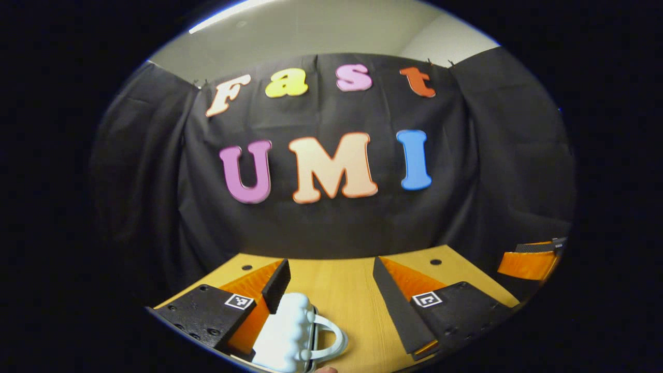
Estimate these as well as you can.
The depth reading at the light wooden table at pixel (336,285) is 20.6 in.
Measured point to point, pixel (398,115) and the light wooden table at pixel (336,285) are 33.2 in apart.
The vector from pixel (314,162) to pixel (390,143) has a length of 13.3 in.
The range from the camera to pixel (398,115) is 25.2 in.
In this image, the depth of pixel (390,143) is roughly 25.9 in.
